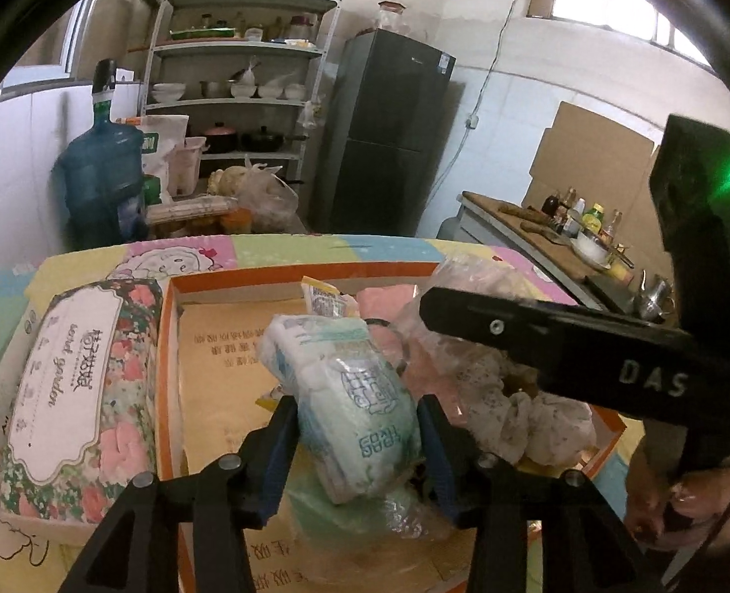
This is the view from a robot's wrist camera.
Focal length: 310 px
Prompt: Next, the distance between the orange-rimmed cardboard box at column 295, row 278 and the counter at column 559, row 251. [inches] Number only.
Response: 38.0

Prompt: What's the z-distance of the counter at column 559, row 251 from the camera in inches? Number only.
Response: 34.3

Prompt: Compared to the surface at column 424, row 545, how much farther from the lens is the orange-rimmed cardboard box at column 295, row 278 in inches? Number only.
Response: 4.6

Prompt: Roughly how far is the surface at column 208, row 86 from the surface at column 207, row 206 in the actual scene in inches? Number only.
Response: 46.6

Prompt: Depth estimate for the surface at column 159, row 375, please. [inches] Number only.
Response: 4.8

